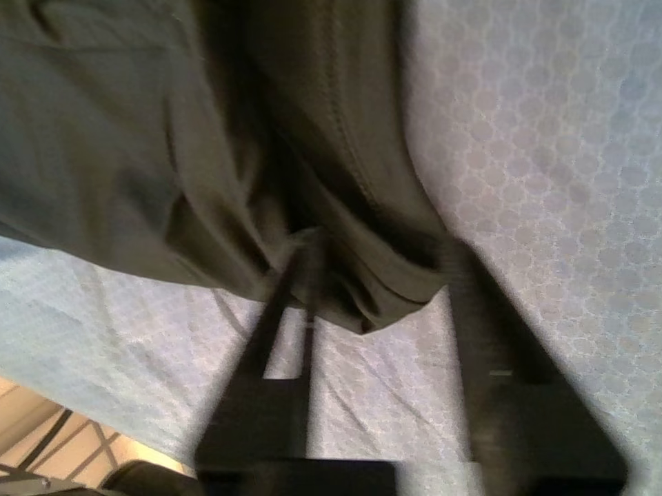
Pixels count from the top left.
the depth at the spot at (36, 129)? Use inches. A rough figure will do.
8
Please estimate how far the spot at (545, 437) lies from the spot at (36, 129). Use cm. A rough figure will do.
24
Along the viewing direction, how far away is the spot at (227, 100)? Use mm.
150
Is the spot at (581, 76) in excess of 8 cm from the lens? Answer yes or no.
Yes
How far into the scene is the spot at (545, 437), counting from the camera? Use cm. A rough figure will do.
7
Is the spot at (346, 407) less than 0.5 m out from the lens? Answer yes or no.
Yes
